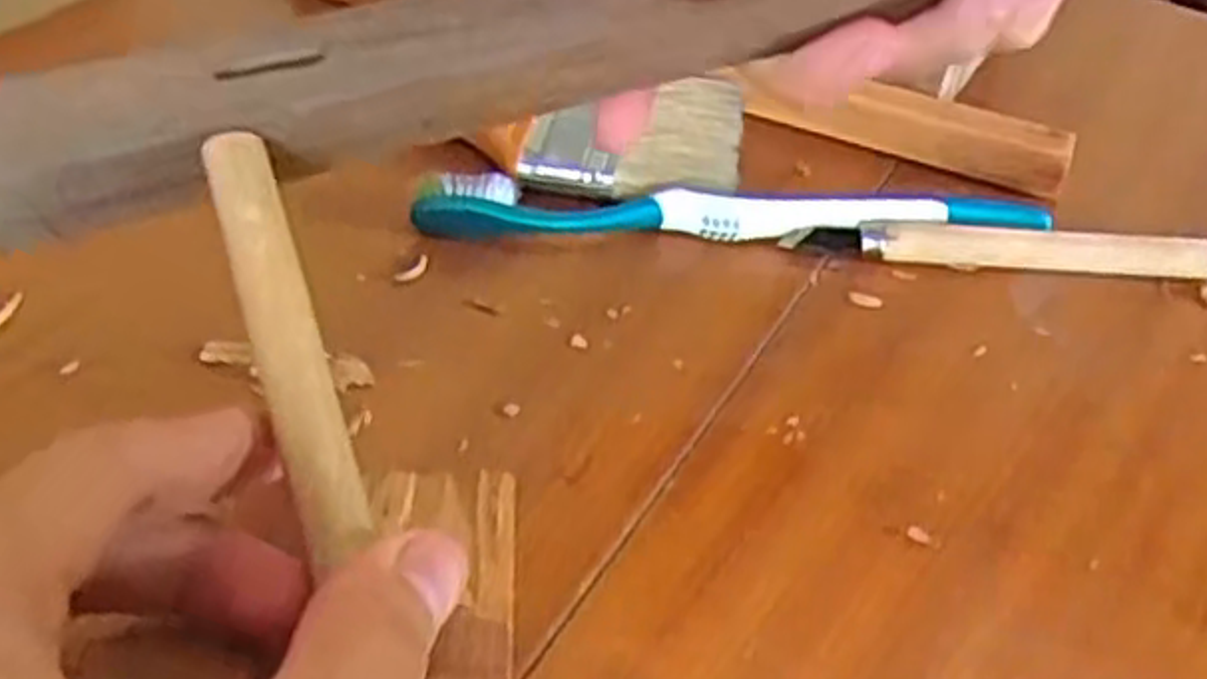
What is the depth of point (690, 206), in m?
0.36
